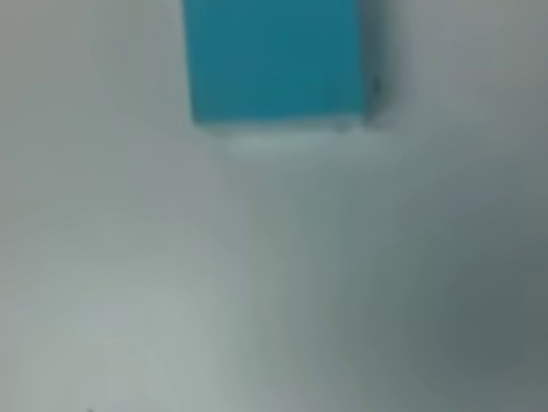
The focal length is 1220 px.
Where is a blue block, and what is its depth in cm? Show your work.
Pixel: (274, 23)
Edge pixels: (184, 38), (362, 23)
Size in the image = √((362 − 184)² + (38 − 23)²) = 179 px
Actual size ≈ 4.1 cm
Distance from the camera = focal length × actual size ÷ size in the image = 1220 × 4.1 ÷ 179 = 27.9 cm
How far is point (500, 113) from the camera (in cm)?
31.5
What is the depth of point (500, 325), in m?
0.316
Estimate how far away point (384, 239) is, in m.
0.319
